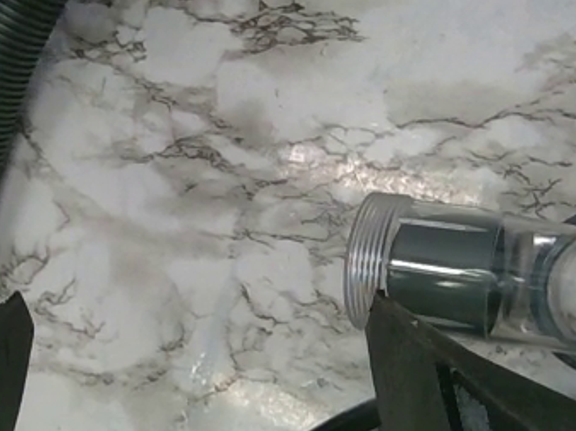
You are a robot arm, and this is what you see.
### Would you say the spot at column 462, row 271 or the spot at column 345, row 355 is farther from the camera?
spot at column 345, row 355

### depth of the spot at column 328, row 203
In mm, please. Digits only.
323

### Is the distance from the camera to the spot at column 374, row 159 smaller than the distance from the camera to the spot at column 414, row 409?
No.

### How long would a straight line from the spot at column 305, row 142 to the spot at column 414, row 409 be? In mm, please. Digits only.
226

